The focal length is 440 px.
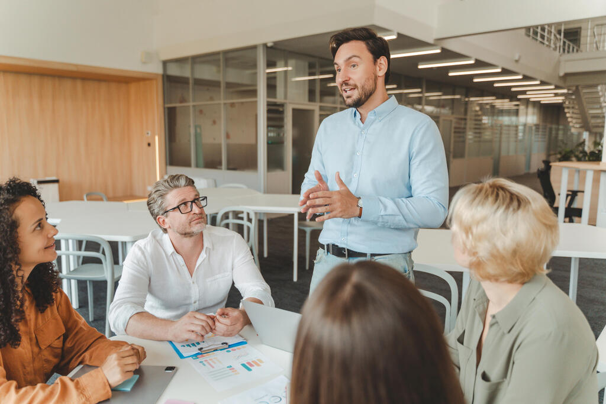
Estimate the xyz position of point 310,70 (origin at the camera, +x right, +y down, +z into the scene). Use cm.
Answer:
(15, -255, 848)

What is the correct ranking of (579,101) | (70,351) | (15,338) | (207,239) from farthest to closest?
(579,101), (207,239), (70,351), (15,338)

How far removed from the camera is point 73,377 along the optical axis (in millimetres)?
1291

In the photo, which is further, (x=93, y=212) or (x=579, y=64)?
(x=579, y=64)

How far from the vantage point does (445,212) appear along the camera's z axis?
1.57 m

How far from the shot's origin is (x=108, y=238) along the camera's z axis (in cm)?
321

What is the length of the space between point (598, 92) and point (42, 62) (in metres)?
15.0

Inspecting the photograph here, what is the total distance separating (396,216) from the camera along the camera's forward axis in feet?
5.10

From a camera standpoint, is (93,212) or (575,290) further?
(93,212)

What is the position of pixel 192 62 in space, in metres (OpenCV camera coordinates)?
(-2.21, -2.76, 8.74)

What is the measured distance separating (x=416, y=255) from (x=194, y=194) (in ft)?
4.55

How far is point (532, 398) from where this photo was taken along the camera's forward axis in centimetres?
102

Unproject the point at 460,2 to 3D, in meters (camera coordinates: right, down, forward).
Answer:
(2.59, -3.29, 7.26)

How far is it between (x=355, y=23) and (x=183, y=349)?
5857 mm

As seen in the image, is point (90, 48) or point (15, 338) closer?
point (15, 338)

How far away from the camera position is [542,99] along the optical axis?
1777 cm

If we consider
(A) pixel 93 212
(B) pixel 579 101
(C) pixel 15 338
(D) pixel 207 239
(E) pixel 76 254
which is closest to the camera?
(C) pixel 15 338

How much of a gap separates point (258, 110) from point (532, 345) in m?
7.09

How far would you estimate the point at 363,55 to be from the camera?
1661mm

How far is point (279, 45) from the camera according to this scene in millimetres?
7590

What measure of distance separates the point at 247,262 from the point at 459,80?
455 inches

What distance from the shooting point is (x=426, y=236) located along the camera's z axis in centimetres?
320

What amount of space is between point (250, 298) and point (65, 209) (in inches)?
135
